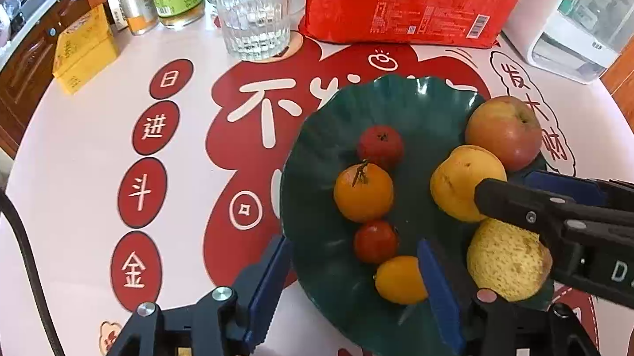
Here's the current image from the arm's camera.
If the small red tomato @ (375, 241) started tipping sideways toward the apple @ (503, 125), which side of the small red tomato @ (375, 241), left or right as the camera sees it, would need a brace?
Right.
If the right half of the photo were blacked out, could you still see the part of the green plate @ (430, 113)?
No.
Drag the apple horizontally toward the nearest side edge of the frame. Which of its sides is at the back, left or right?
Left.
